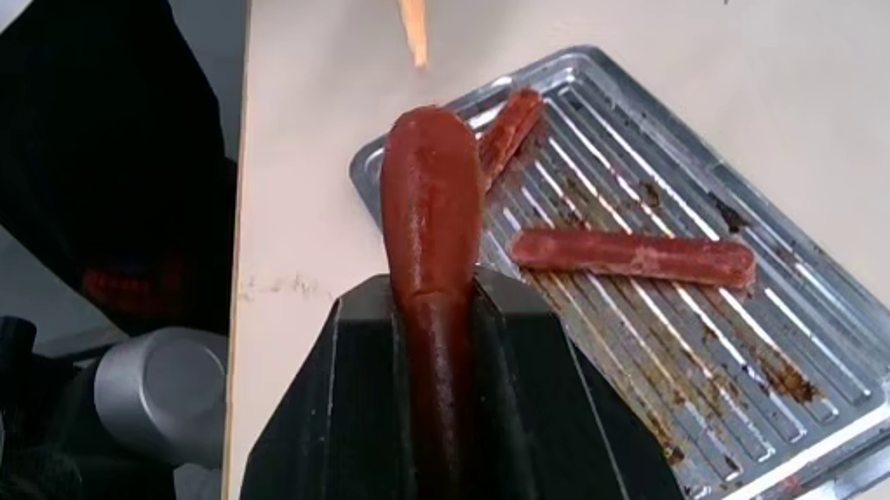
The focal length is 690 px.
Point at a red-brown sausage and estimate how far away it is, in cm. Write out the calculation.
Position in the image: (606, 253)
Opposite edges: (511, 244), (754, 266)
Size in the image = √((754 - 511)² + (266 - 244)²) = 244 px
Physical size ≈ 8.8 cm
Distance from the camera = focal length × physical size / size in the image = 690 × 8.8 / 244 = 24.9 cm
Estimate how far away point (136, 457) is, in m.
0.430
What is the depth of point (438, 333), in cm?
8.2
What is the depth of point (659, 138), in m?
0.295
